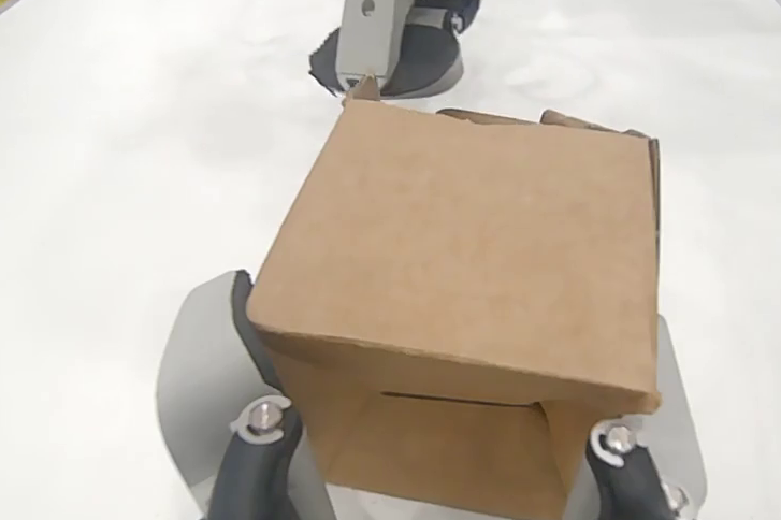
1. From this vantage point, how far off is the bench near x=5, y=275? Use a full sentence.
The bench is at a depth of 0.200 m.
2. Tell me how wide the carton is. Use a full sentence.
The carton is approximately 0.079 m in width.
